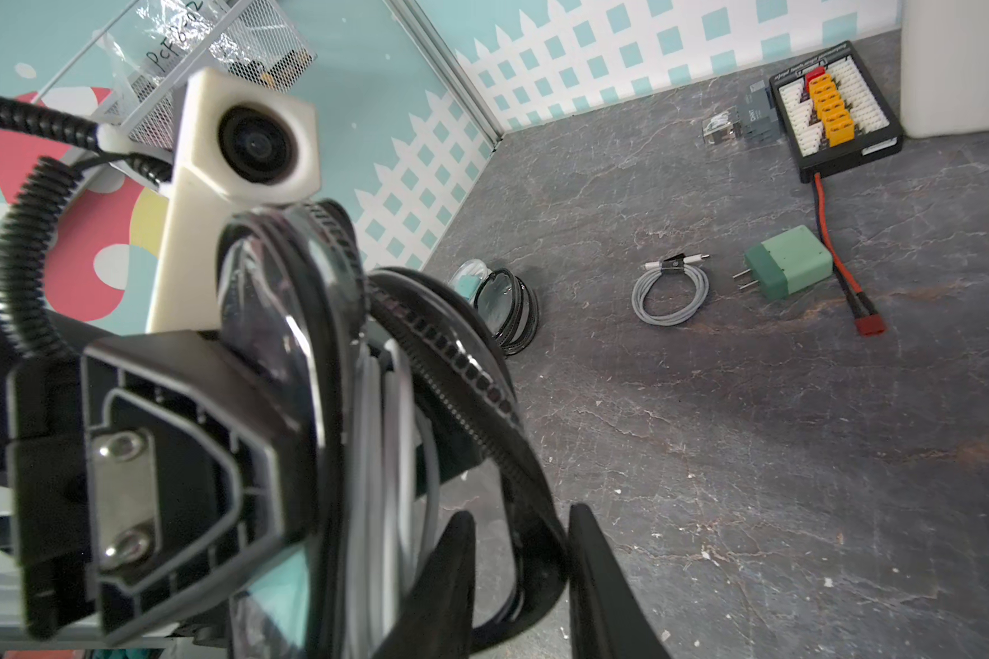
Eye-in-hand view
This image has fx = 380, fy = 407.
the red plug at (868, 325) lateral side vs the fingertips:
right
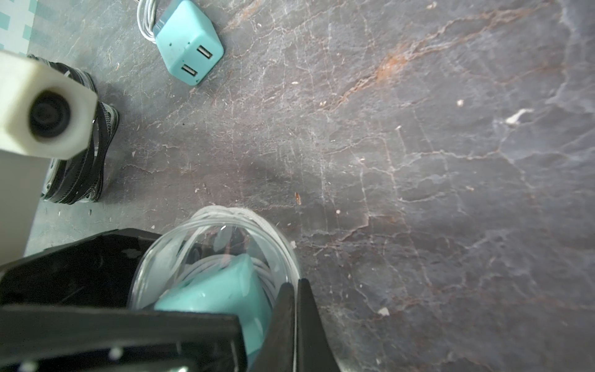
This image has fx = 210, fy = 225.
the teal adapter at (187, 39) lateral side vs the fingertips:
left
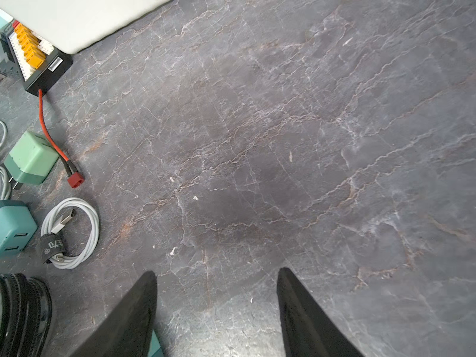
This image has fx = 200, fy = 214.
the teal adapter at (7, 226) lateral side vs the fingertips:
left
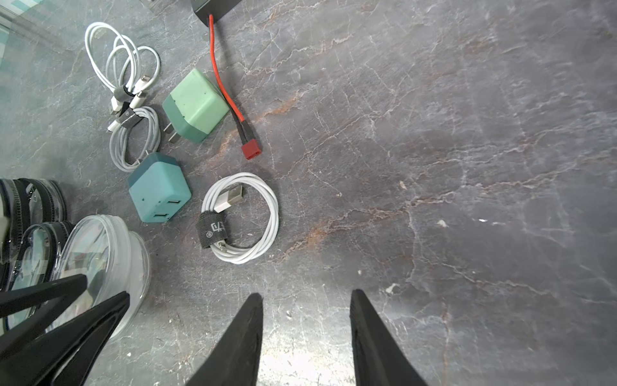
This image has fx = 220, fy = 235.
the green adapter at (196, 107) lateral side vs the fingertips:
left
